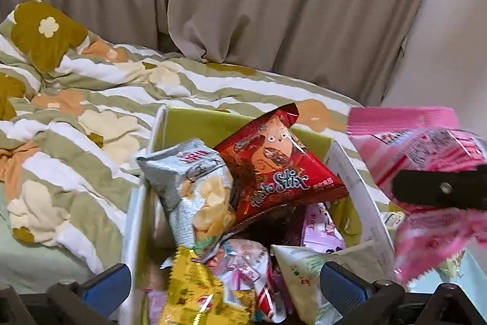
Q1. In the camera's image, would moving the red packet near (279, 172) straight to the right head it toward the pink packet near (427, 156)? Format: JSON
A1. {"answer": "yes"}

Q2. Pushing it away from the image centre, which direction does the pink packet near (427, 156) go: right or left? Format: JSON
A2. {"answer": "right"}

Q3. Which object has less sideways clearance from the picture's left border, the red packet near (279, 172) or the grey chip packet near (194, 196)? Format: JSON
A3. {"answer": "the grey chip packet"}

